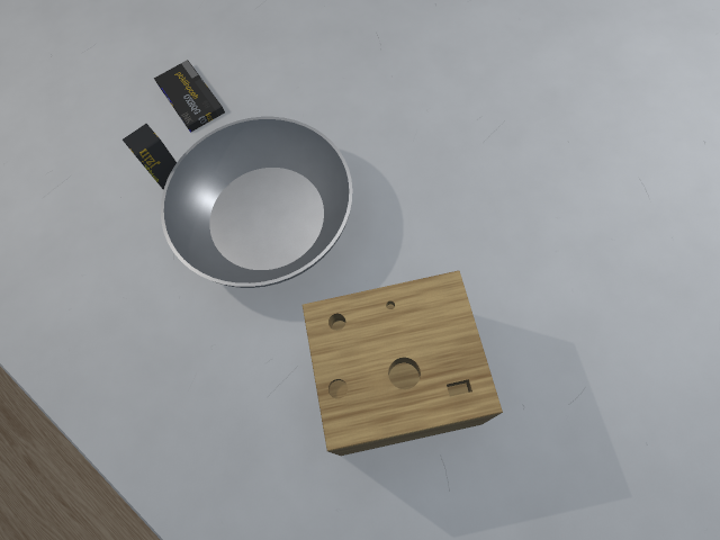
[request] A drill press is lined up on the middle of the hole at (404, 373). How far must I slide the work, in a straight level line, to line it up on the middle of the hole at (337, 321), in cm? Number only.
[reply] 5.2
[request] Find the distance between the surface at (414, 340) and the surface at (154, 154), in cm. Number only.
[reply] 25.1
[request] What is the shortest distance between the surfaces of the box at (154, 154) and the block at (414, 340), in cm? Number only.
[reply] 18.2
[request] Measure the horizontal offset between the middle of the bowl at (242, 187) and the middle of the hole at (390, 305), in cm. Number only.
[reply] 14.5
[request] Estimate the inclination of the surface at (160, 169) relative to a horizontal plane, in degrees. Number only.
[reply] 90
